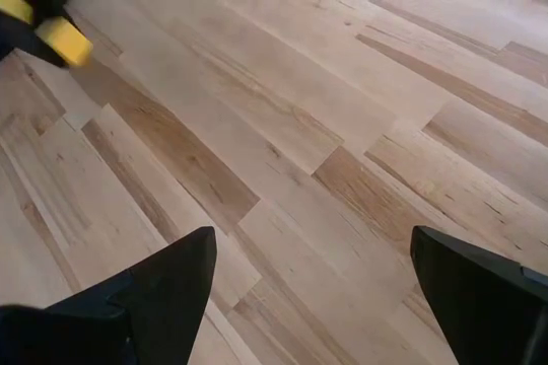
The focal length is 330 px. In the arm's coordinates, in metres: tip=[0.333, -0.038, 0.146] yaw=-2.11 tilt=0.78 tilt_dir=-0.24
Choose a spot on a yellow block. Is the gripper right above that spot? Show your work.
Yellow block: pixel (58, 31)
Going straight down, the gripper lands at: (359, 281)
Gap right in the picture ≈ -0.269 m
Gap up in the picture ≈ 0.239 m
Picture right, in the arm's axes = (cos(yaw), sin(yaw)) = (cos(-2.11), sin(-2.11)) = (-0.513, -0.858)
Picture up, in the arm's axes = (-sin(yaw), cos(yaw)) = (0.858, -0.513)
Move = gap right × picture right + gap up × picture up = -0.269 × (-0.513, -0.858) + 0.239 × (0.858, -0.513) = (0.343, 0.108) m
New position = tip + move = (0.333, -0.038) + (0.343, 0.108) = (0.676, 0.070) m
Distance to move = √(0.343² + 0.108²) = 0.360 m
Lined up (within 0.02 m)? 0.360 ≥ 0.02, so no
